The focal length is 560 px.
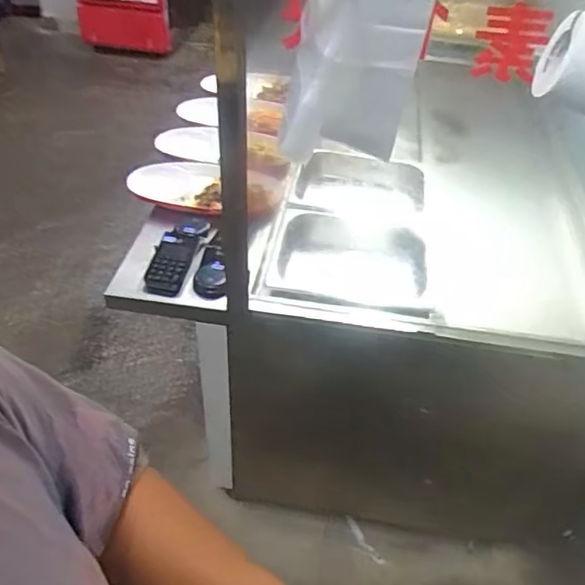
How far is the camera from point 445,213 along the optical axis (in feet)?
5.578

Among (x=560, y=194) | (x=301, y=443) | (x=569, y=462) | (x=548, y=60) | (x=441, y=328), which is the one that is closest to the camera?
(x=548, y=60)

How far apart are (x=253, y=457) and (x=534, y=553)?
34.55 inches

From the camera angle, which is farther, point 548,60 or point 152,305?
point 152,305

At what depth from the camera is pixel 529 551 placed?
1.592m

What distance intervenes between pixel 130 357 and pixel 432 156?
1.194 m

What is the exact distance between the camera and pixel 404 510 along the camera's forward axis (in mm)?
1399

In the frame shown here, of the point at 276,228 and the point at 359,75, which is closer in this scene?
the point at 359,75

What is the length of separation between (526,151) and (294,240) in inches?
27.51

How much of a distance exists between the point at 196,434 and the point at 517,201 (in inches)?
47.23

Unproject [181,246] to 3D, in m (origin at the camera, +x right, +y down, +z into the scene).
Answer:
(-0.218, -0.091, 1.102)

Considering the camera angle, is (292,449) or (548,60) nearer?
(548,60)

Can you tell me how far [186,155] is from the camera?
133.6cm

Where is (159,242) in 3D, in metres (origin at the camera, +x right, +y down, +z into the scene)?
(-0.264, -0.099, 1.108)

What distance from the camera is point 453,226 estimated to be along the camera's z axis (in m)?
1.707

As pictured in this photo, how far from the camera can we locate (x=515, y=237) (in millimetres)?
1647

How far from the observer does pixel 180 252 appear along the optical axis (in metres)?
1.096

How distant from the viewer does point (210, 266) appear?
3.440 feet

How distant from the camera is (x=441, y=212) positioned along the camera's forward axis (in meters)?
1.702

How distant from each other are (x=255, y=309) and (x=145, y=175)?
0.492 meters

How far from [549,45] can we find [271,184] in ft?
2.454

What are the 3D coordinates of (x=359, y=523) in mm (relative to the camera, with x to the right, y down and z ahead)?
(177, 608, 1472)

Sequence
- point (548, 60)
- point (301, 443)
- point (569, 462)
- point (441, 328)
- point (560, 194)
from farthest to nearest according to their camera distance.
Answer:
1. point (560, 194)
2. point (301, 443)
3. point (569, 462)
4. point (441, 328)
5. point (548, 60)
